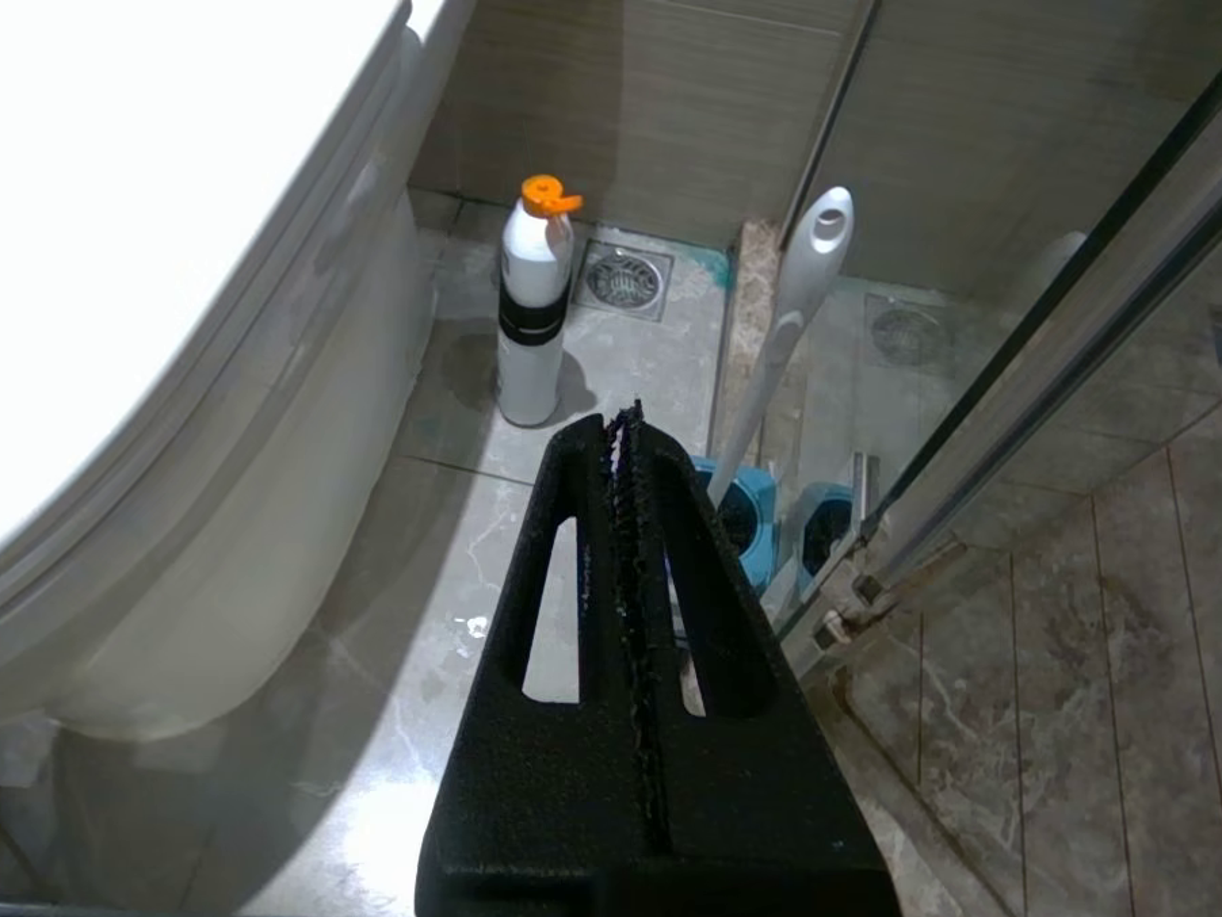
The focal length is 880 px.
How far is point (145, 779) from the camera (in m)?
0.68
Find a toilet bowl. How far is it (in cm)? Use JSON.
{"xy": [42, 293], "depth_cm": 35.8}
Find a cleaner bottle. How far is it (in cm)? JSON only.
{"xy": [537, 232], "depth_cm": 65.6}
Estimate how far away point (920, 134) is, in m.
0.78
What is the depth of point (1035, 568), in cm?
76.9
